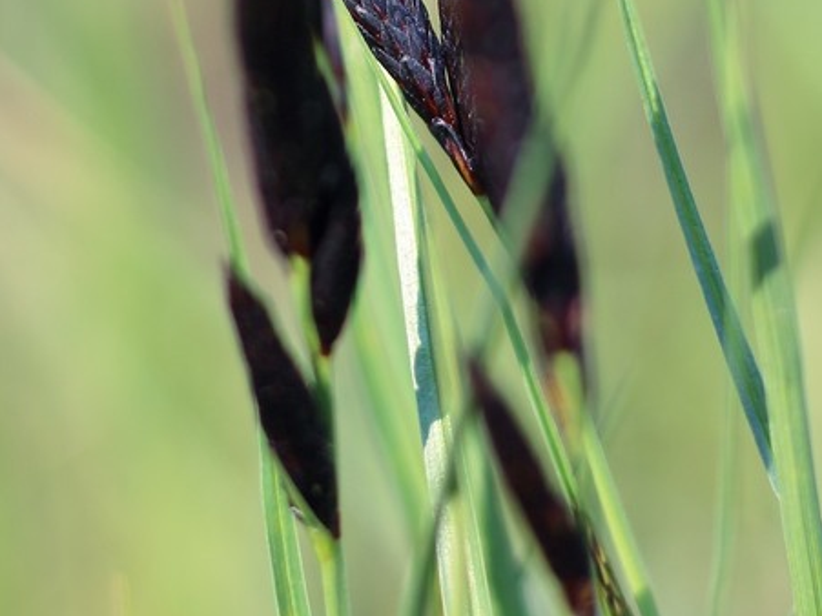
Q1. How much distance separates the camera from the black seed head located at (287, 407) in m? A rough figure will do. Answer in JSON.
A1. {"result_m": 0.13}

